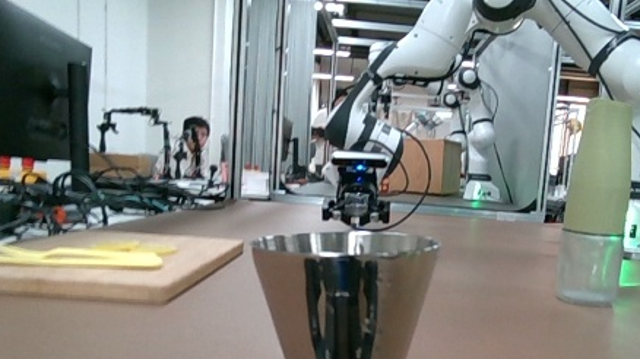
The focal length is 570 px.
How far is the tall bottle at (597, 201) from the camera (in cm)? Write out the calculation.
Physical size ~ 6.5 cm
Edge pixels: (567, 198), (627, 205)
Apparent size = sqrt((627 - 567)**2 + (205 - 198)**2) = 60 px
Depth = focal length * physical size / apparent size = 570 * 6.5 / 60 = 61.8 cm
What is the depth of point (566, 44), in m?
1.09
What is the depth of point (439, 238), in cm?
121.5
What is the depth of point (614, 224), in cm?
63.4
